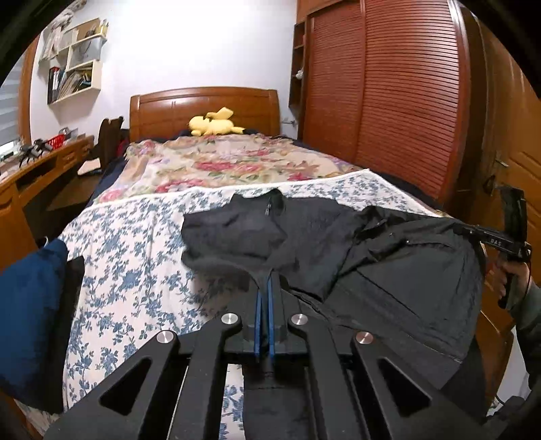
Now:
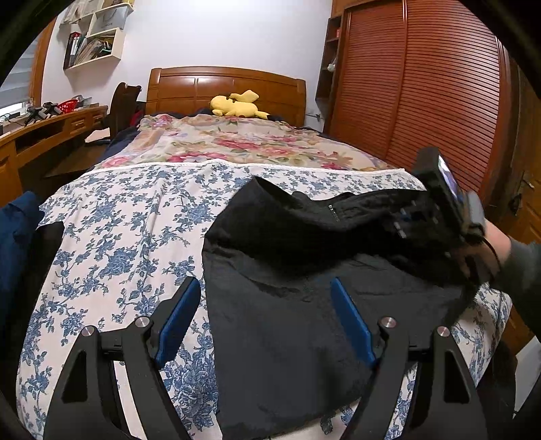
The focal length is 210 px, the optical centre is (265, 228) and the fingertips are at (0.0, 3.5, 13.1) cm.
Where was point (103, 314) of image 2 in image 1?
[125, 313]
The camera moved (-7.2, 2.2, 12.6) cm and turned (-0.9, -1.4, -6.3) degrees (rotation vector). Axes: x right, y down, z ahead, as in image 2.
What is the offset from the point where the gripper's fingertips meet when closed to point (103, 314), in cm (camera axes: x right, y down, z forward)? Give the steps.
In image 1: (125, 313)
Lens distortion: too large to triangulate
Depth ≈ 16.2 cm
Right of the camera ≈ -17.4 cm
Down from the camera ≈ 9.3 cm
From the fingertips = (right, down, depth) - fingertips = (-17.4, 9.3, 16.2) - (0.0, 3.5, 13.1) = (-17.4, 5.8, 3.1) cm
Between the fingers? no
